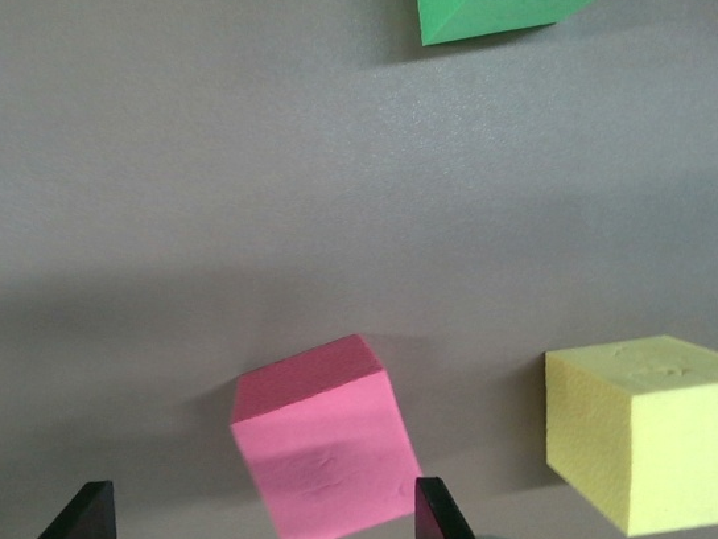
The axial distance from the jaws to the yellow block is 3.2 cm.
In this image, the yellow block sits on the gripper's right.
